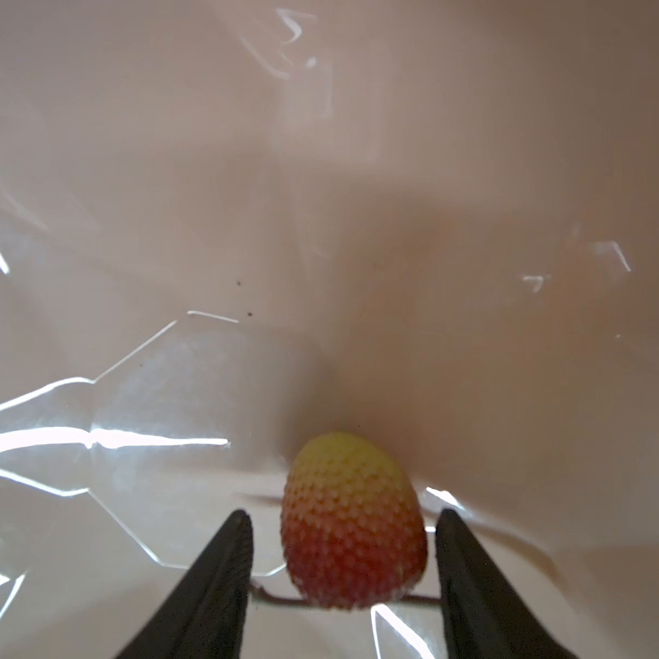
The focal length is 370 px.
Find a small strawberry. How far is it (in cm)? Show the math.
Position in the image: (351, 520)
Opposite edges: (281, 533), (419, 506)
Size in the image = √((419 − 281)² + (533 − 506)²) = 141 px
True size ≈ 3.6 cm
Depth = focal length × true size ÷ size in the image = 370 × 3.6 ÷ 141 = 9.4 cm
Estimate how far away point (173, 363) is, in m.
0.094
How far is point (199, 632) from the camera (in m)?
0.066
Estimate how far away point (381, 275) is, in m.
0.084
